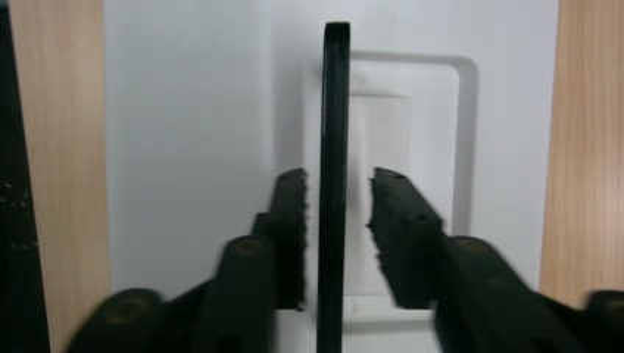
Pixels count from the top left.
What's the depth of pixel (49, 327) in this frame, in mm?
268 mm.
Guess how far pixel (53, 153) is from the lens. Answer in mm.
256 mm.
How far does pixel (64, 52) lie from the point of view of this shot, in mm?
250 mm.
